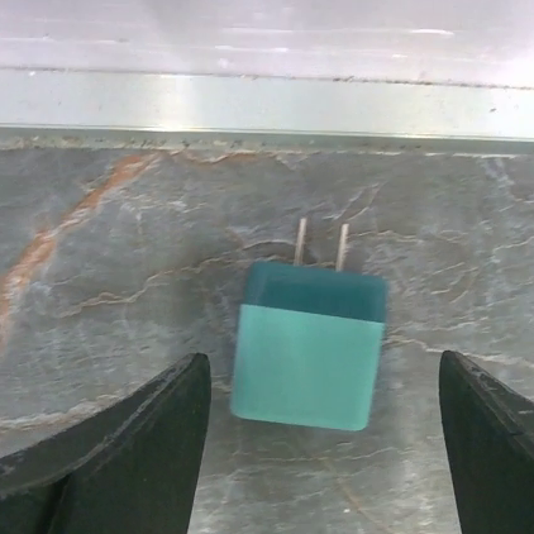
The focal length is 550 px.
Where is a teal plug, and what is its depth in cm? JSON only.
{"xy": [311, 311], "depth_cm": 15.3}
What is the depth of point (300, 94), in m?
0.183
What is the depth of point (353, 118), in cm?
18.5
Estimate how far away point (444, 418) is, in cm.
14.0
